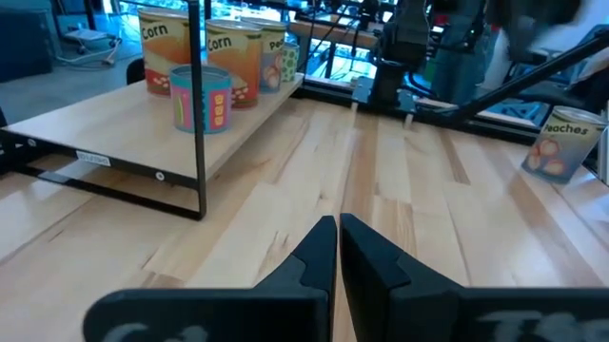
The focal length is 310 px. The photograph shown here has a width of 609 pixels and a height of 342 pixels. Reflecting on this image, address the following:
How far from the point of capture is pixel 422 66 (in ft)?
1.85

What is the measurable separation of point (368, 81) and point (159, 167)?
21.14 inches

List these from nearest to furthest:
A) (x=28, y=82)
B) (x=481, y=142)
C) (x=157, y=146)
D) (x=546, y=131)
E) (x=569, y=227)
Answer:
1. (x=157, y=146)
2. (x=569, y=227)
3. (x=546, y=131)
4. (x=481, y=142)
5. (x=28, y=82)

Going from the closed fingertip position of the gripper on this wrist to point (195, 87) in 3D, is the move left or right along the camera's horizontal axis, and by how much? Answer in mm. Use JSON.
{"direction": "left", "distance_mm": 89}

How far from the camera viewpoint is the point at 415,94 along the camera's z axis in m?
0.64

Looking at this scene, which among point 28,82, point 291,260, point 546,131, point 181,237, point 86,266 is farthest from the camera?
point 28,82

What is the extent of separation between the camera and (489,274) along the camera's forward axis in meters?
0.28

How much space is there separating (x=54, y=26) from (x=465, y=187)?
11.996 feet

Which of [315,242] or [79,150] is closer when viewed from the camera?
[315,242]

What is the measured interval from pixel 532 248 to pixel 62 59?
3552mm

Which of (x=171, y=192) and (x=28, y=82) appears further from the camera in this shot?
(x=28, y=82)

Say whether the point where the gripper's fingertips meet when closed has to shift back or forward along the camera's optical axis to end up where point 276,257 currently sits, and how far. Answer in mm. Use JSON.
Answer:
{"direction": "forward", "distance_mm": 146}

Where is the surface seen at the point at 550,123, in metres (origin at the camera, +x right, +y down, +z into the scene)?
(0.347, -0.072, 0.436)

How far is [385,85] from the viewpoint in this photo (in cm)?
58.4

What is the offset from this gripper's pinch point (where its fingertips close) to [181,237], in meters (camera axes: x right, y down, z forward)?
(-0.116, 0.035, 0.148)

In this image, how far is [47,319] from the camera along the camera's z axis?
0.613ft

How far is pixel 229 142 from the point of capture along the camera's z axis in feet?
1.05

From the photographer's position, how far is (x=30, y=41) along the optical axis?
2.36 metres

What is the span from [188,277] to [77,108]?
0.807 ft

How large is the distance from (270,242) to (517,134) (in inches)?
21.10

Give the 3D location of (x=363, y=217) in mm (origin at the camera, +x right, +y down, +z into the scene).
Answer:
(57, 45, 320)

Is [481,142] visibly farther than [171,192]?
Yes

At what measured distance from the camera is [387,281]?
0.202 ft

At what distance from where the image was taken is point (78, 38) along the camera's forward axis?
2939mm

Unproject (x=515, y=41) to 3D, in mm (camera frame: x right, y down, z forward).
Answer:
(170, -109, 250)

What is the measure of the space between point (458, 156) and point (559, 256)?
0.21 meters

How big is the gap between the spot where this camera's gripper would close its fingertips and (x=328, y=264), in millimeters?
41
